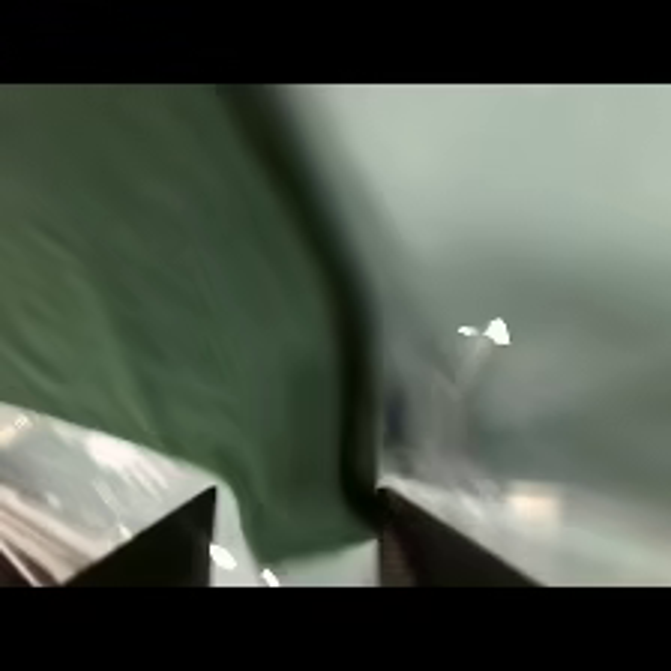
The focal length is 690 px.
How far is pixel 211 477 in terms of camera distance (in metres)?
0.263

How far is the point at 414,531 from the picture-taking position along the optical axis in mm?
160

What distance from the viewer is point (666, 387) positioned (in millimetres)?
120

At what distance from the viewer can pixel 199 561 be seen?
0.544 ft

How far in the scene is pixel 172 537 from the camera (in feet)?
0.508

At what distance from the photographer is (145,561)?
0.460 feet

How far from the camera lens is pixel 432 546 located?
0.151 meters

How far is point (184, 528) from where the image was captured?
0.526 feet
